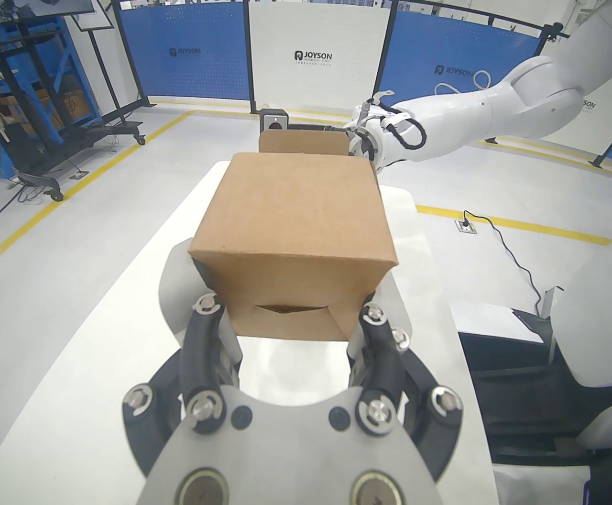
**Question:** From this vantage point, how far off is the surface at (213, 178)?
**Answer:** 638 millimeters

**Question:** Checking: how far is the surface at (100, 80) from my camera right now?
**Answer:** 2279 millimeters

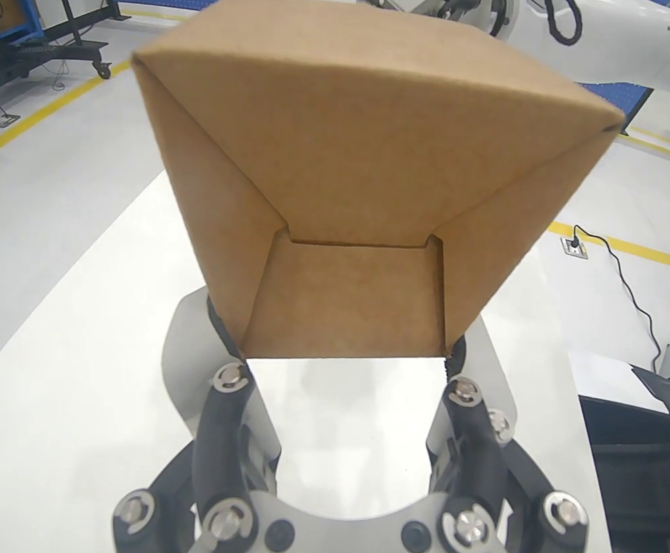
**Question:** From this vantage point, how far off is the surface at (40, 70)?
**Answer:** 2066 millimeters

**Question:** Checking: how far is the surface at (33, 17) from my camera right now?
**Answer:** 2128 millimeters

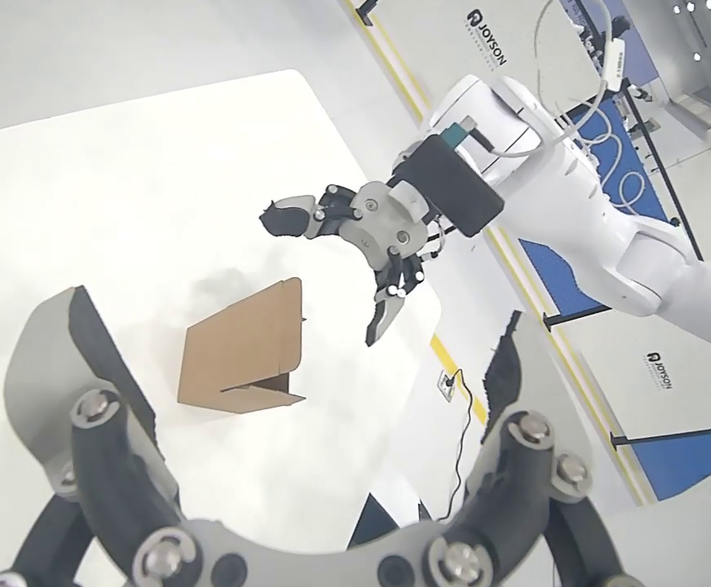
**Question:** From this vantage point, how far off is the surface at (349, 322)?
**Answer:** 630 millimeters

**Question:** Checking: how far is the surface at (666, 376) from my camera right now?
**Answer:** 3340 millimeters

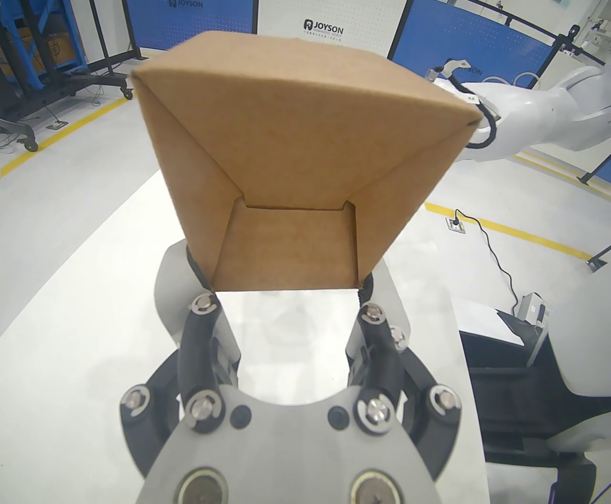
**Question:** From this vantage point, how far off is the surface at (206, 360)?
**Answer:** 70 millimeters

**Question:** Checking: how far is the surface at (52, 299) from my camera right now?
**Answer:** 266 millimeters

